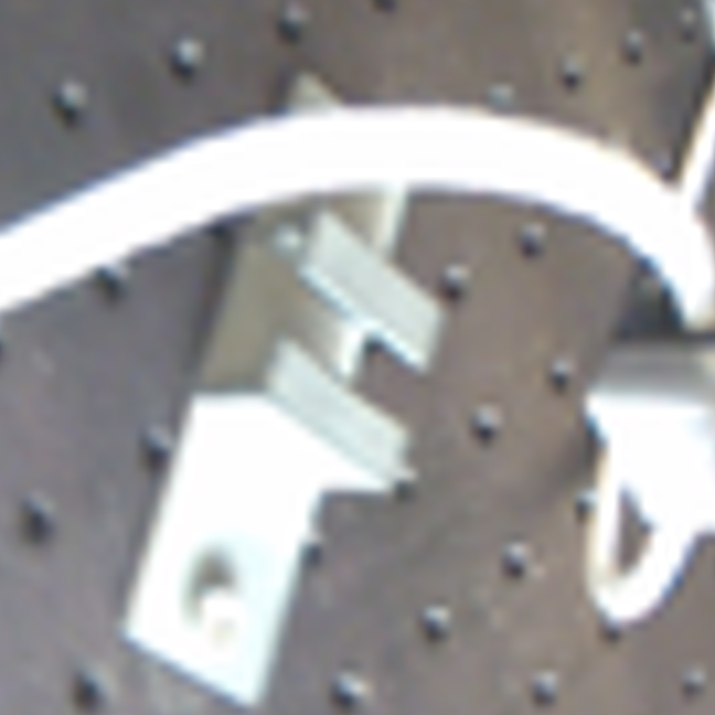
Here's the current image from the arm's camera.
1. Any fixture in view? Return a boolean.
True
